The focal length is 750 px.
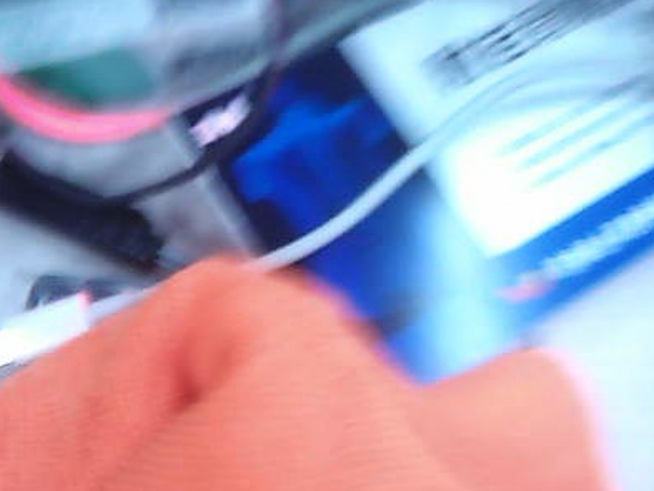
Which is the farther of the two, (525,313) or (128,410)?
(525,313)

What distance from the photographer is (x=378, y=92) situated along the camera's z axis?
7.85 inches

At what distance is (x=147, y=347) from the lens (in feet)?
0.475

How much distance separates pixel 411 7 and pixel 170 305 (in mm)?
113

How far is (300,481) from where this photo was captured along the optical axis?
0.449 ft

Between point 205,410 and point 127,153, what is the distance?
0.081 meters

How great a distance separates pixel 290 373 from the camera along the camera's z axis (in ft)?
0.453

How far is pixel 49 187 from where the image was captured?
0.622 ft

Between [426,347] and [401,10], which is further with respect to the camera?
[401,10]

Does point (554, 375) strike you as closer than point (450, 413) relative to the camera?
No

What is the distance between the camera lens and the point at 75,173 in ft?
0.621

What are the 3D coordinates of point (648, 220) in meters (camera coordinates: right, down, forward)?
(0.084, -0.007, 0.196)

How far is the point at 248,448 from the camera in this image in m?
0.134

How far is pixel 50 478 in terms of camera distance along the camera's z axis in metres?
0.143

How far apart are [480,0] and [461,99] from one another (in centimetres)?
3.1

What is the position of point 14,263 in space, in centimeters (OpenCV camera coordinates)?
(-8.0, 0.5, 19.7)

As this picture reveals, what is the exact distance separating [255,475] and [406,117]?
10.3cm
